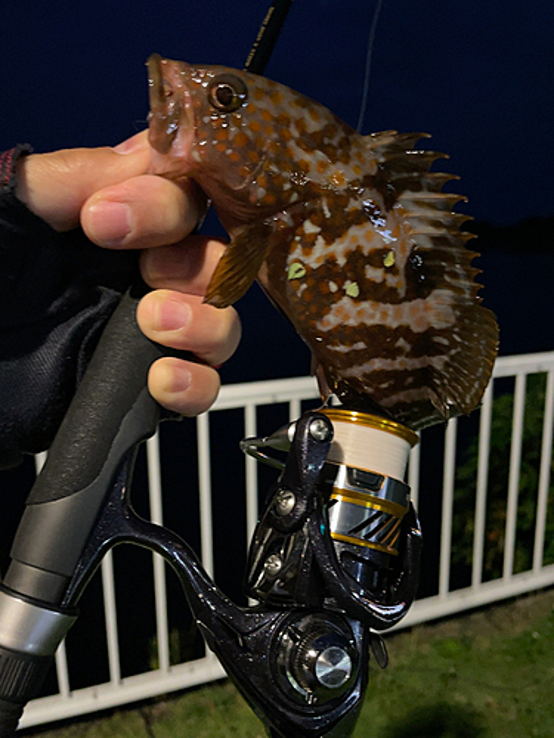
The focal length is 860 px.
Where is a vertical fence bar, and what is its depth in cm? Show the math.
Location: (155, 557)
Edges: (152, 436), (164, 669)
Apparent size = √((164 − 152)² + (669 − 436)²) = 233 px
Physical size ≈ 57.0 cm
Depth = focal length × physical size ÷ apparent size = 860 × 57.0 ÷ 233 = 210.4 cm
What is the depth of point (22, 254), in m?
0.970
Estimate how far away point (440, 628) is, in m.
2.641
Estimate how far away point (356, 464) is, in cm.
87.1
